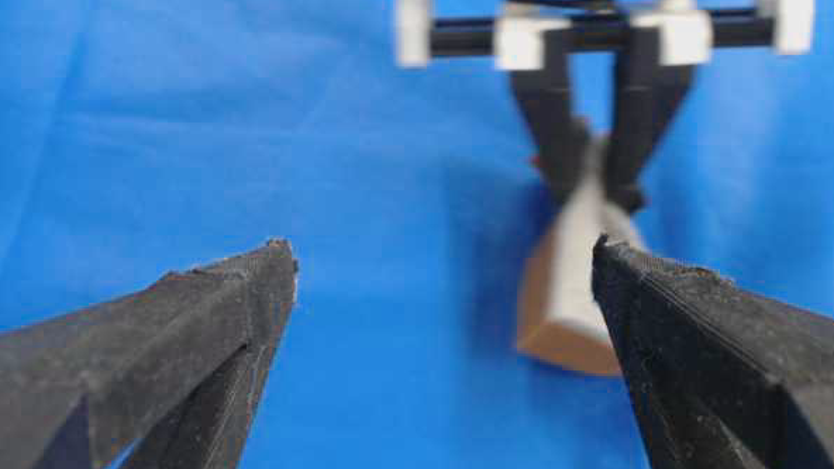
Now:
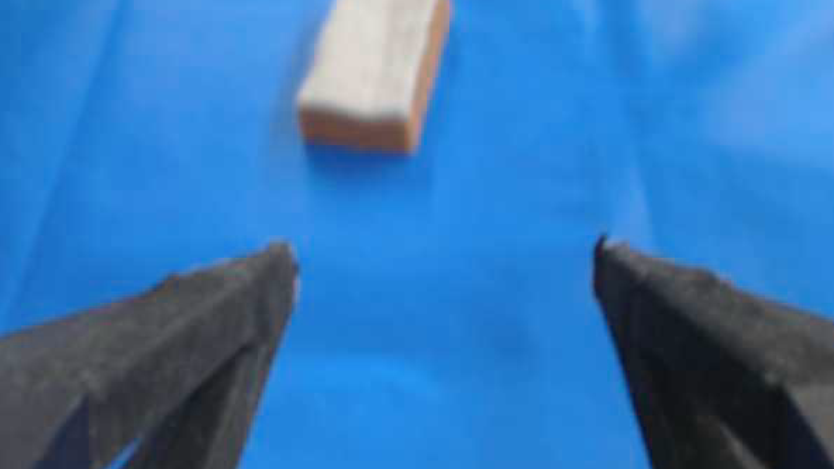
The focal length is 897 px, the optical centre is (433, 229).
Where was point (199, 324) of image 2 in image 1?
on the gripper
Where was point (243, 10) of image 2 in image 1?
[198, 141]
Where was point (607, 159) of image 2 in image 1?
hidden
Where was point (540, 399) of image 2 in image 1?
out of view
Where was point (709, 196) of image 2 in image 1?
hidden
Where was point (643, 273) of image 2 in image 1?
on the gripper
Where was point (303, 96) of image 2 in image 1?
hidden
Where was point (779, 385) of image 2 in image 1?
on the gripper
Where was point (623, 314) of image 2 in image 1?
on the gripper
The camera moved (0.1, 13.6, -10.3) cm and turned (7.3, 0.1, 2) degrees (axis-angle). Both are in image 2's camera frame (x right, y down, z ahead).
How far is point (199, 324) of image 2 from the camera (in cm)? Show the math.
Same point in image 1: it moves with the camera, so can't triangulate
Depth by eye ≈ 11.9 cm
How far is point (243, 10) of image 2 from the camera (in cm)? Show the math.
Same point in image 1: (198, 141)
Lens distortion: small
Without the rotation = (198, 141) rotated by (-7.3, -0.1, -2) degrees = (196, 264)
Disparity in y = 264 − 10 = 254 px
Pixels from centre = 264 − 229 = 35 px
Depth = (focal length × move down − pixels from centre × move ahead) ÷ disparity = (897 × 13.6 − 35 × (-10.3)) ÷ 254 = (12199.2 − (-360.5)) ÷ 254 = 12559.7 ÷ 254 = 49.4 cm
